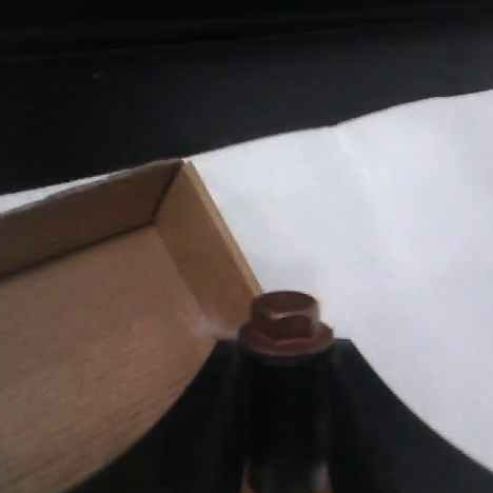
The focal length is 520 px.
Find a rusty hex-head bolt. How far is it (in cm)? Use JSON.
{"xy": [283, 327], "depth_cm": 10.2}
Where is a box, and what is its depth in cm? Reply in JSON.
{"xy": [90, 299], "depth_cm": 19.7}
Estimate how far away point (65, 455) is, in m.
0.175
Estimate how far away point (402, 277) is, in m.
0.261
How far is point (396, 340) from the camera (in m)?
0.246
